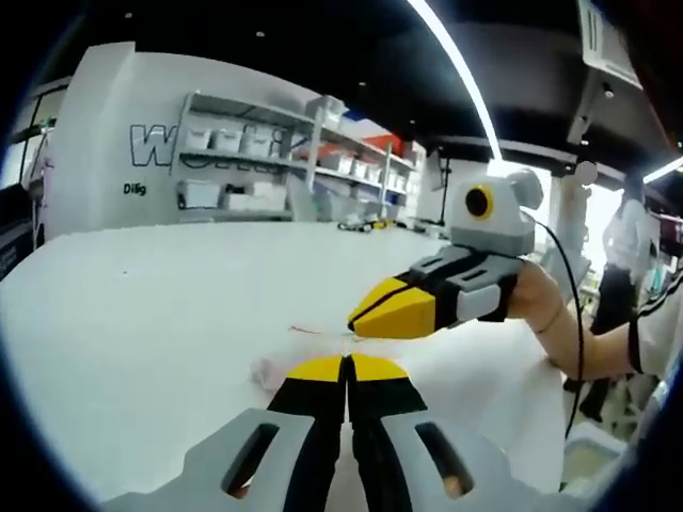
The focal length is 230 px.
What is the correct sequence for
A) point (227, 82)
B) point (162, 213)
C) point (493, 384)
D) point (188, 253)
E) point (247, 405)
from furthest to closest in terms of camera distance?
point (227, 82)
point (162, 213)
point (188, 253)
point (493, 384)
point (247, 405)

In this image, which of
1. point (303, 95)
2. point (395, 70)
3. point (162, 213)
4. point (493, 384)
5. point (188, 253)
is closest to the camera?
point (493, 384)

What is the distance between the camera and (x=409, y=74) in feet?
7.737

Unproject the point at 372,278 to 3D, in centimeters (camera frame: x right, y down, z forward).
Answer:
(6.0, 5.1, 49.7)

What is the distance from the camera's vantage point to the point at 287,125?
2.716m

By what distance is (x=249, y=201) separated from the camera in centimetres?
234.9

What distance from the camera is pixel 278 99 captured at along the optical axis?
8.456 feet

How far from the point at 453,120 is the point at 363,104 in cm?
175.2

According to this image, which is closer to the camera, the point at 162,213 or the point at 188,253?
the point at 188,253

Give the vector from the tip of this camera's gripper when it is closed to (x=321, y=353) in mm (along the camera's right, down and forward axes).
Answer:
(-23, 56, 105)

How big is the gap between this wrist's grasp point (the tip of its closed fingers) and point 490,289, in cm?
10.9

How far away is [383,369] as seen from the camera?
89mm

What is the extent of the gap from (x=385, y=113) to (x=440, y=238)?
344.9 centimetres

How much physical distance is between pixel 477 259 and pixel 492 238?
2.5 cm

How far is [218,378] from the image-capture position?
159 mm

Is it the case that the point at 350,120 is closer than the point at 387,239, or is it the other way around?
the point at 387,239

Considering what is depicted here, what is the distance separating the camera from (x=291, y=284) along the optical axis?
0.404 metres

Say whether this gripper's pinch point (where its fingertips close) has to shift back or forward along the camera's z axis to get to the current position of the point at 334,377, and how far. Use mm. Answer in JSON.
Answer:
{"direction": "back", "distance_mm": 39}

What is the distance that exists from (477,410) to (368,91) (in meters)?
4.020

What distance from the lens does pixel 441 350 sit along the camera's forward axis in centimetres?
25.3

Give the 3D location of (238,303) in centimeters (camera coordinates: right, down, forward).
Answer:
(-15.6, 7.0, 30.0)

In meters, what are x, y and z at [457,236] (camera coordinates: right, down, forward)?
(0.115, -0.020, 0.214)

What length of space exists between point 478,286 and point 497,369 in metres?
0.169

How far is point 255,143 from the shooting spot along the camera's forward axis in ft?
7.197

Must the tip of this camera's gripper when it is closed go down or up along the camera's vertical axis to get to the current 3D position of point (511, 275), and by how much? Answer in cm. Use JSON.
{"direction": "up", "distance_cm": 3.5}

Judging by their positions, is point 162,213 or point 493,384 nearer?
point 493,384

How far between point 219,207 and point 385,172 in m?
2.571
